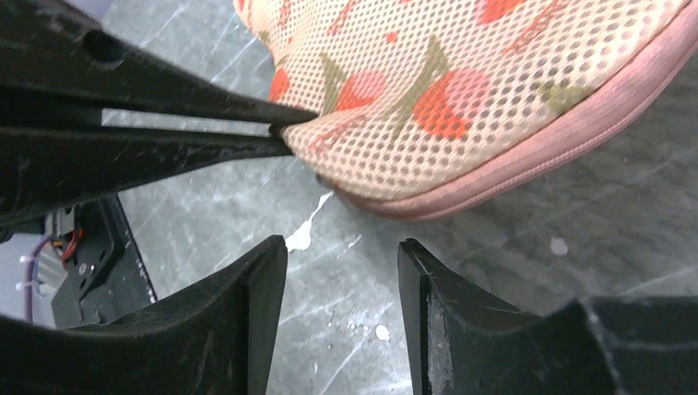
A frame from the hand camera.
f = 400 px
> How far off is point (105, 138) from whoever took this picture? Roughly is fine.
10 centimetres
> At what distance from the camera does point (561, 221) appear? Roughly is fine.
17 centimetres
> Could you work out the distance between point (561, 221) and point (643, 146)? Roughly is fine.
4 centimetres
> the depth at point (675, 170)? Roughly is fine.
15 centimetres
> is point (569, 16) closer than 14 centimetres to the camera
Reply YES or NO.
YES
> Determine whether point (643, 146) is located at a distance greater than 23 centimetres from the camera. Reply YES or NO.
NO
